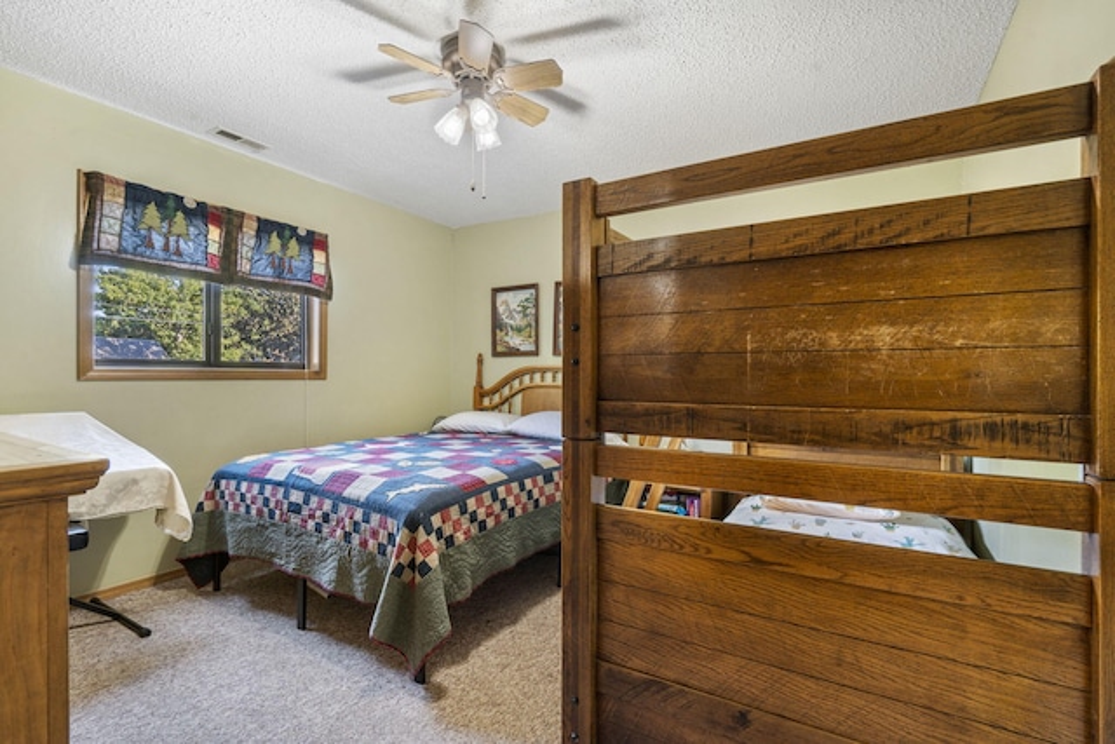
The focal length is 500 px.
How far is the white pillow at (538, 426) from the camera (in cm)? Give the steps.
Edges: (509, 425), (561, 429)
Actual size ≈ 39.0 cm
Size in the image = √((561 - 509)² + (429 - 425)²) = 52 px
Depth = focal length · actual size / size in the image = 500 · 39.0 / 52 = 375.0 cm
